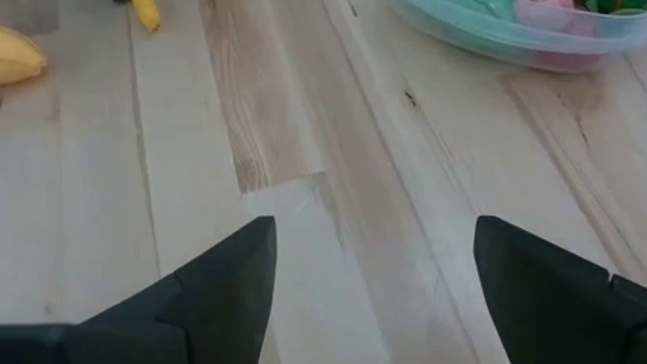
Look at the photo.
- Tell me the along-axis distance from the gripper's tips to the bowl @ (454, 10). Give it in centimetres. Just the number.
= 15.1
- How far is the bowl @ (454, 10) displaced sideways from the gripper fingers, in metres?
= 0.052 right
